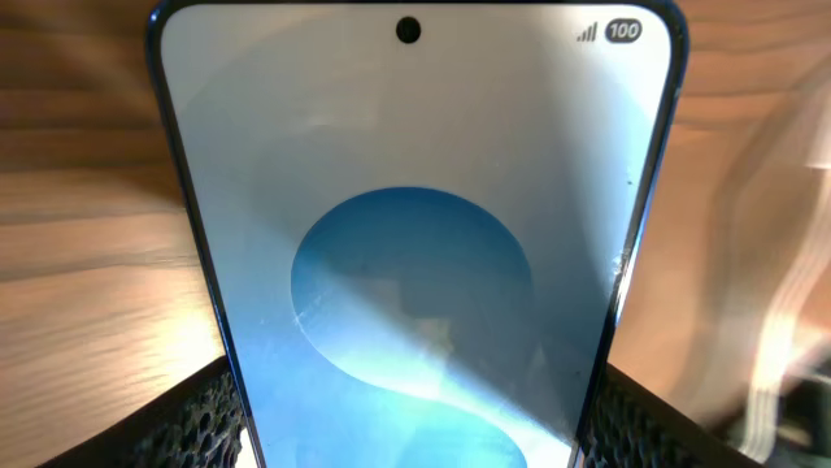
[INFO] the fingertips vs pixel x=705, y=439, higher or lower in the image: higher
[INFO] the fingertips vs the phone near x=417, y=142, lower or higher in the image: lower
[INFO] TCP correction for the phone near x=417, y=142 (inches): right by 0.0, then up by 2.2
